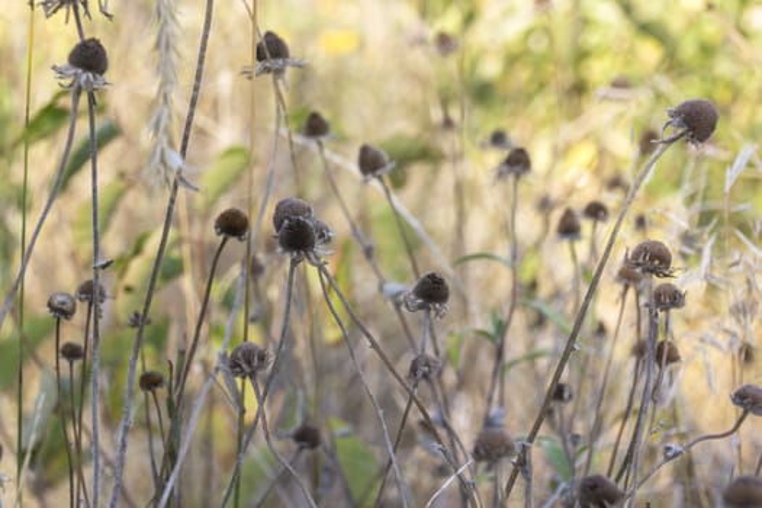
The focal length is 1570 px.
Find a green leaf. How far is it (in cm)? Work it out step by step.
Position in the image: (84, 150)
Edge pixels: (61, 189), (113, 122)
Size in pixels = √((113 − 61)² + (189 − 122)²) = 85 px
Physical size ≈ 3.9 cm
Distance from the camera = focal length × physical size / size in pixels = 1570 × 3.9 / 85 = 72.0 cm
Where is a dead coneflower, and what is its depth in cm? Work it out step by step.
Position in the image: (84, 66)
Edge pixels: (66, 87), (102, 45)
Size in pixels = √((102 − 66)² + (87 − 45)²) = 55 px
Physical size ≈ 1.9 cm
Distance from the camera = focal length × physical size / size in pixels = 1570 × 1.9 / 55 = 54.2 cm
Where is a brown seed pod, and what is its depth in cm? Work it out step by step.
Position in the image: (694, 119)
Edge pixels: (669, 116), (716, 121)
Size in pixels = √((716 − 669)² + (121 − 116)²) = 47 px
Physical size ≈ 1.6 cm
Distance from the camera = focal length × physical size / size in pixels = 1570 × 1.6 / 47 = 53.4 cm
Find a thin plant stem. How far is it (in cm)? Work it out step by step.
Position in the image: (588, 304)
Edge pixels: (507, 498), (661, 144)
Size in pixels = √((661 − 507)² + (498 − 144)²) = 386 px
Physical size ≈ 12.5 cm
Distance from the camera = focal length × physical size / size in pixels = 1570 × 12.5 / 386 = 50.8 cm
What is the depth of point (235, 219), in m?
0.571
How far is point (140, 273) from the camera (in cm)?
77.9
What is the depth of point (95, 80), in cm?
54.0
